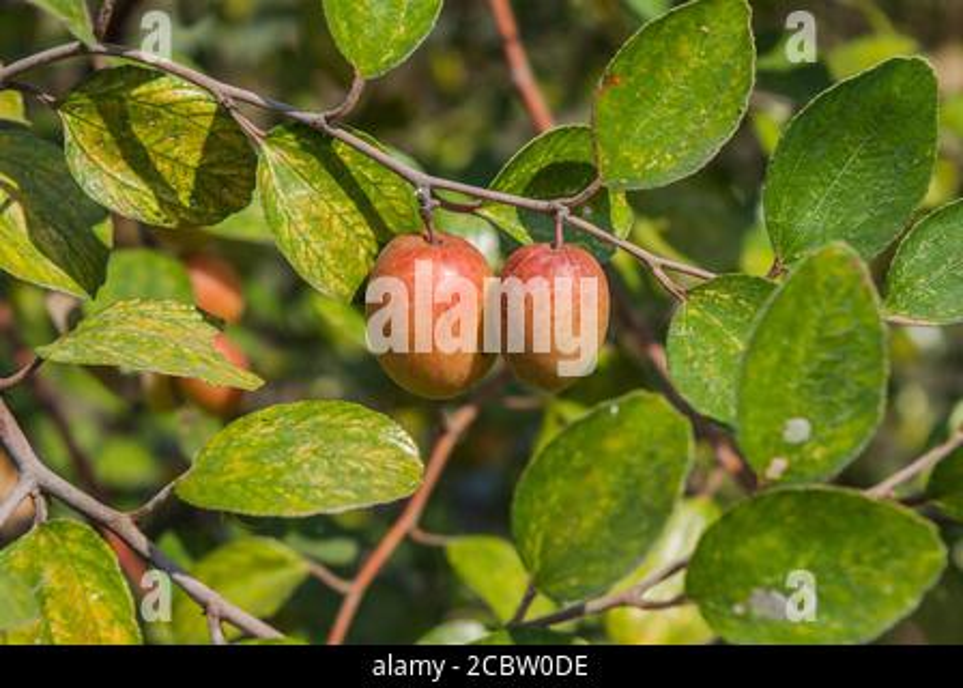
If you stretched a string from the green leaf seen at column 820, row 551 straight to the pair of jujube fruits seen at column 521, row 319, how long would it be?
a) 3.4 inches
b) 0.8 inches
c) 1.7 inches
a) 3.4 inches
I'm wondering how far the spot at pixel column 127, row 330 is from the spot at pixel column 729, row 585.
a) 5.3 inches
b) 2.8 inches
a) 5.3 inches
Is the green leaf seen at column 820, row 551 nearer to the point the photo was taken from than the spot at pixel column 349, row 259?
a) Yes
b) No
a) Yes
